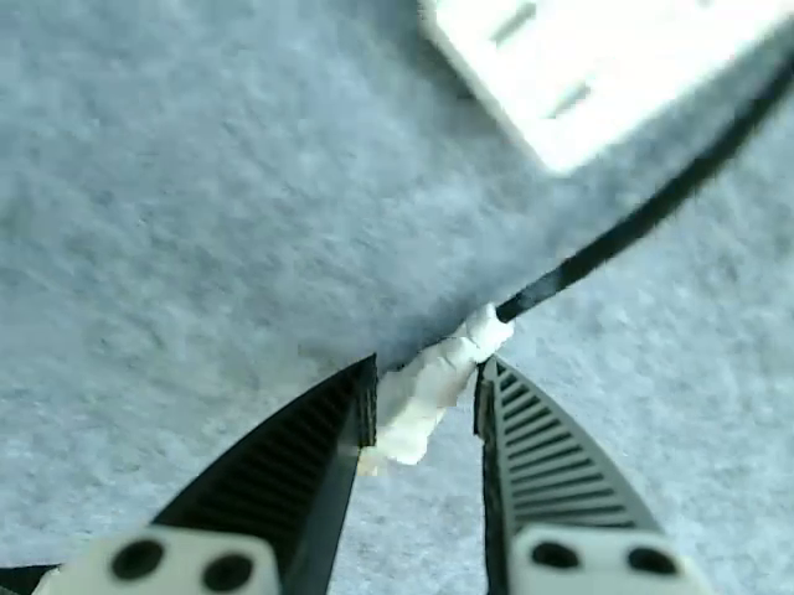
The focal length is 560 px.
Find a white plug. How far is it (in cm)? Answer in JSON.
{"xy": [416, 408], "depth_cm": 13.4}
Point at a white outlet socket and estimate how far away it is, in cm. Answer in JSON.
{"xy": [583, 62], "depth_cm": 7.6}
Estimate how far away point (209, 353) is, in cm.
14.2
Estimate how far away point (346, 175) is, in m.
0.108
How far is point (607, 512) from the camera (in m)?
0.083
